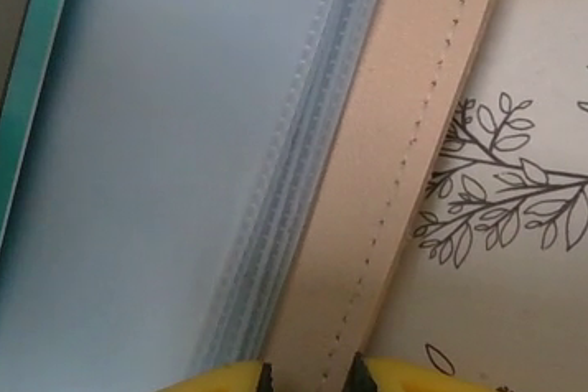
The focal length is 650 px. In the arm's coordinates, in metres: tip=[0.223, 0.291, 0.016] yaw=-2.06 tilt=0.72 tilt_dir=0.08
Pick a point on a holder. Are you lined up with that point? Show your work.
Holder: pixel (409, 129)
Spot straight below the gripper: (314, 389)
Error right in the picture ≈ 0.016 m
Error up in the picture ≈ 0.036 m
Picture right, in the arm's axes = (cos(yaw), sin(yaw)) = (cos(-2.06), sin(-2.06)) = (-0.470, -0.883)
Picture up, in the arm's axes = (-sin(yaw), cos(yaw)) = (0.883, -0.470)
Move = error right × picture right + error up × picture up = 0.016 × (-0.470, -0.883) + 0.036 × (0.883, -0.470) = (0.024, -0.031) m
New position = tip + move = (0.223, 0.291) + (0.024, -0.031) = (0.247, 0.260) m
Length of the move = √(0.024² + (-0.031)²) = 0.039 m
Lined up (within 0.02 m)? 0.039 ≥ 0.02, so no
